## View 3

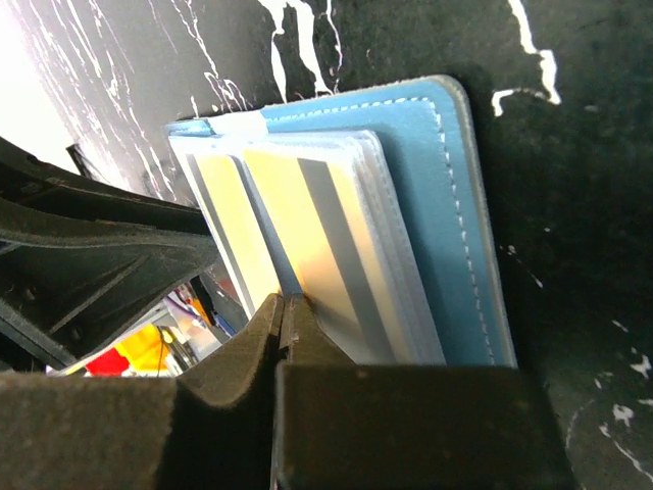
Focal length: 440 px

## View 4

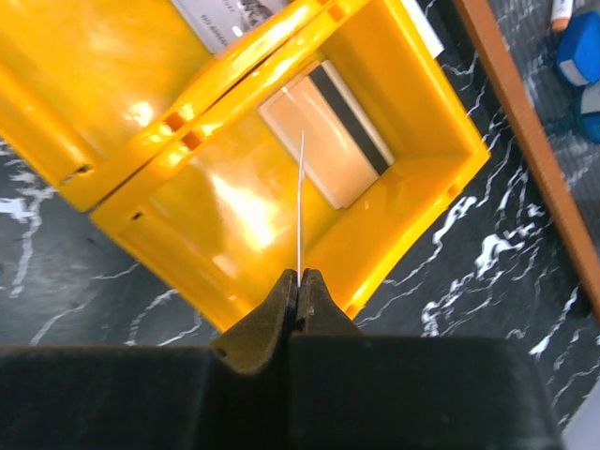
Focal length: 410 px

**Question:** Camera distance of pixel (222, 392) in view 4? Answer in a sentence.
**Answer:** Measured from the camera, pixel (222, 392) in view 4 is 0.043 m away.

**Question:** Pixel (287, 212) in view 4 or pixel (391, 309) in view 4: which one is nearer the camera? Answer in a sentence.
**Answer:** Comparing pixel (287, 212) in view 4 with pixel (391, 309) in view 4, the nearer to the camera is pixel (287, 212) in view 4.

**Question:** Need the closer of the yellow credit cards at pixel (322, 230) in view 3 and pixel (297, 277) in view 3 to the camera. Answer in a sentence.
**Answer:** When the yellow credit cards at pixel (322, 230) in view 3 and pixel (297, 277) in view 3 are compared by distance to the camera, the closer is the yellow credit cards at pixel (322, 230) in view 3.

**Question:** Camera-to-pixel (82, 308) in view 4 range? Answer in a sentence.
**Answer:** The camera is separated from pixel (82, 308) in view 4 by 0.234 m.

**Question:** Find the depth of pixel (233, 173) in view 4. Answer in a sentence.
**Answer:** The distance from the camera to pixel (233, 173) in view 4 is 0.253 m.

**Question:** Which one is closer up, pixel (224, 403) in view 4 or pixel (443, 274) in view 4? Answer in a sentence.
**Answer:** Of the two, pixel (224, 403) in view 4 and pixel (443, 274) in view 4, the one nearest the camera is pixel (224, 403) in view 4.

